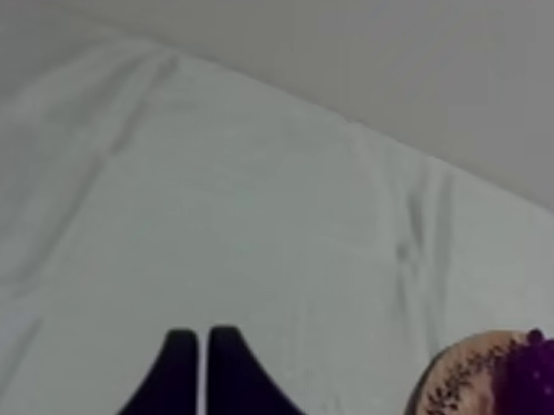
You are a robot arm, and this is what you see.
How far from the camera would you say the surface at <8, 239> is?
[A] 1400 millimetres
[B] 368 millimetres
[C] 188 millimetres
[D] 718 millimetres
[B]
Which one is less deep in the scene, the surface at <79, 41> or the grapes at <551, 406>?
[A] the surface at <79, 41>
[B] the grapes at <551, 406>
[B]
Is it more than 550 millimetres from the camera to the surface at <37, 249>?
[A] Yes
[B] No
[B]
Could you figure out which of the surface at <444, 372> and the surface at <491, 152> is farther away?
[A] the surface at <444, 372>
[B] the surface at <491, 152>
[B]
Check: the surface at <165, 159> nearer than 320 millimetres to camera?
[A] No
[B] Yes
[A]
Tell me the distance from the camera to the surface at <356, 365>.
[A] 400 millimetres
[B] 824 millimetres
[A]
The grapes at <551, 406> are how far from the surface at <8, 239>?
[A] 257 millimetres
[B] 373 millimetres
[B]
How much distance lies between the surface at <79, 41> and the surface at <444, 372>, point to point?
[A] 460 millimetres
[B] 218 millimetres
[A]
